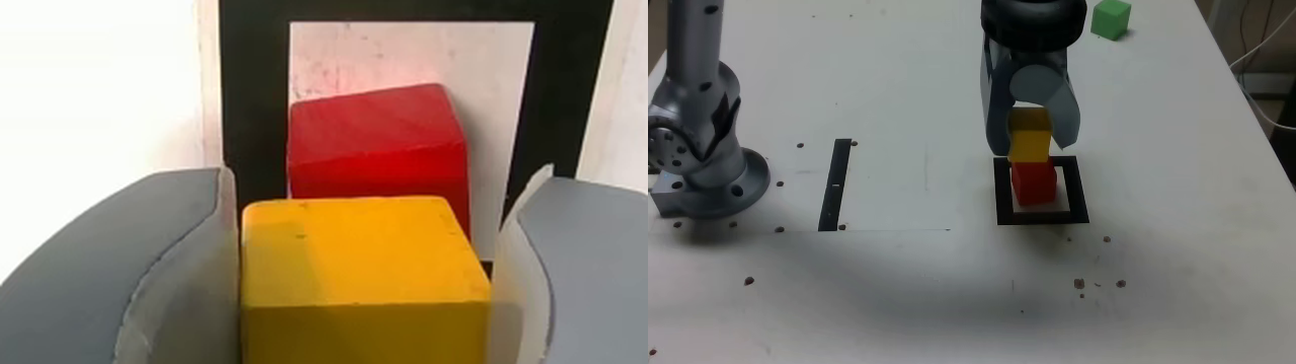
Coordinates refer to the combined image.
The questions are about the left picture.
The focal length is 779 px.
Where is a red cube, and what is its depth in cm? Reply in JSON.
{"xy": [378, 140], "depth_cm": 17.8}
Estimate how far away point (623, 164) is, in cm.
21.1
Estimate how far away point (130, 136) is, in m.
0.217
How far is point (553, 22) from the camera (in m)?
0.193
